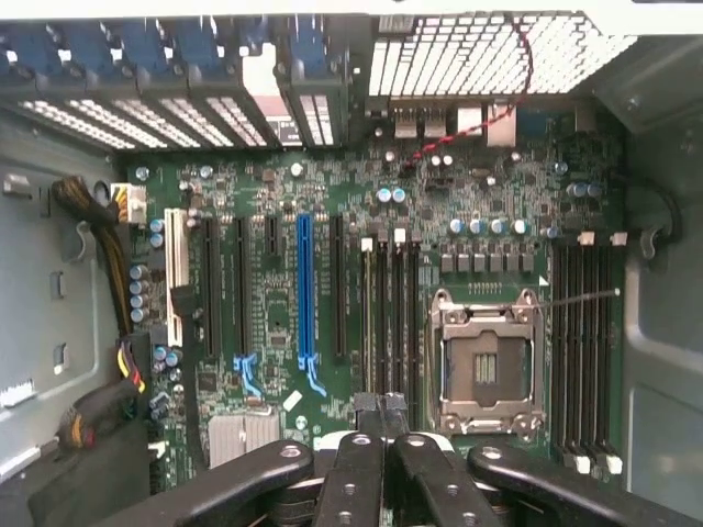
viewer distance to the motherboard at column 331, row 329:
28.4 cm
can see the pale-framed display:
N
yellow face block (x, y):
no yellow face block in this image
